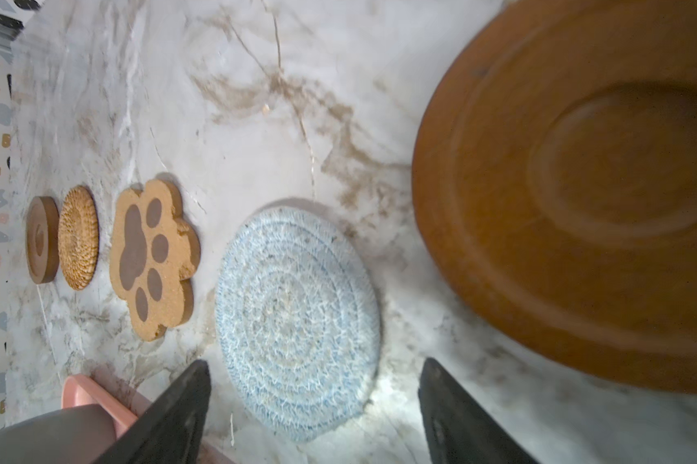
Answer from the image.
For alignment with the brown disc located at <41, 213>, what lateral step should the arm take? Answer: Left 34.9 cm.
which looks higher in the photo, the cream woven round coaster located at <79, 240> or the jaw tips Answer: The cream woven round coaster located at <79, 240>.
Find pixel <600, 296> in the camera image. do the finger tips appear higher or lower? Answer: Lower.
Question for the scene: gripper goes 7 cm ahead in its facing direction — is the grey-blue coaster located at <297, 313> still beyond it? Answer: No.
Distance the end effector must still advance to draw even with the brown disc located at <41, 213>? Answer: 26.2 cm.
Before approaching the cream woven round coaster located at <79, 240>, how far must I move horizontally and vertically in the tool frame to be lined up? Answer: Left 24.7 cm and down 6.6 cm.
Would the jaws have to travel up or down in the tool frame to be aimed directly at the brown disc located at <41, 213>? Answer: Down.
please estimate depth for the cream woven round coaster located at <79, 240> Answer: 29.4 cm.
